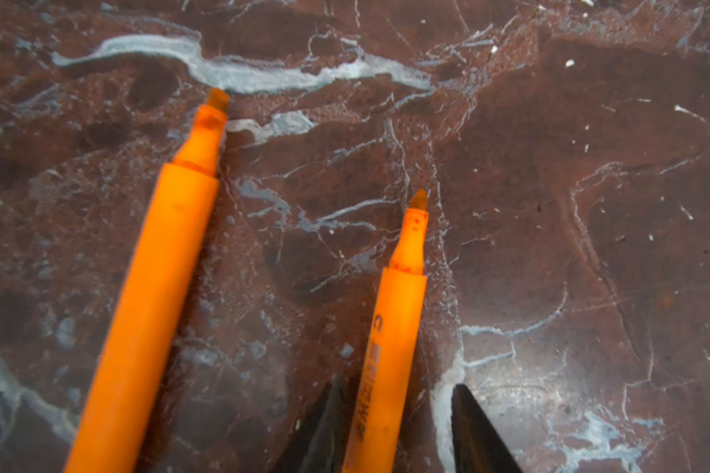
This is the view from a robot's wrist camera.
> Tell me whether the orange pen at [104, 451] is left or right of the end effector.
left
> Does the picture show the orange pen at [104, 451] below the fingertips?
yes
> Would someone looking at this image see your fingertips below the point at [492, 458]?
no
